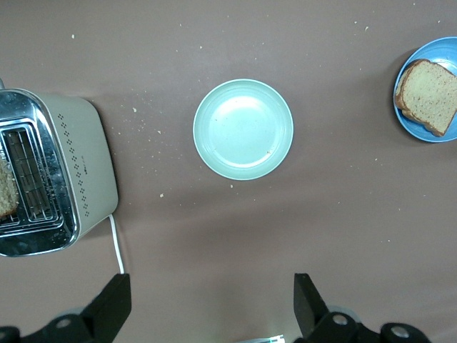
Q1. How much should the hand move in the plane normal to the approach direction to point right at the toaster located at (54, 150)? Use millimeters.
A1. 243 left / 76 up

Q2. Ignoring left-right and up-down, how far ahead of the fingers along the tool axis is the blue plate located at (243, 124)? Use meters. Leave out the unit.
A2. 0.410

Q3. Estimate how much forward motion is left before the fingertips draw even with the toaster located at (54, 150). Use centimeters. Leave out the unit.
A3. 23.7

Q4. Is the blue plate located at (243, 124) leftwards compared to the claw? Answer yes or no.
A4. No.

